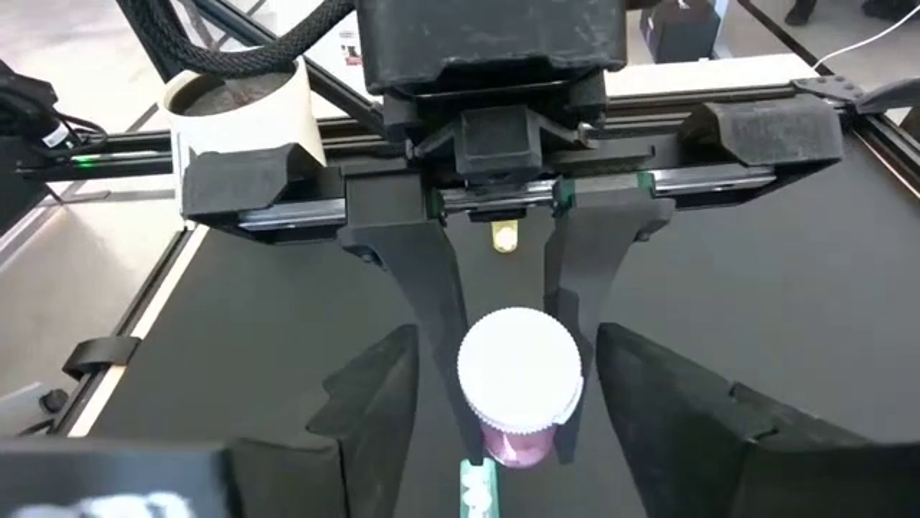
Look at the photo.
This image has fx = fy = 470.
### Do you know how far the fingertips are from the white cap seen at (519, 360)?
Close to 7 mm.

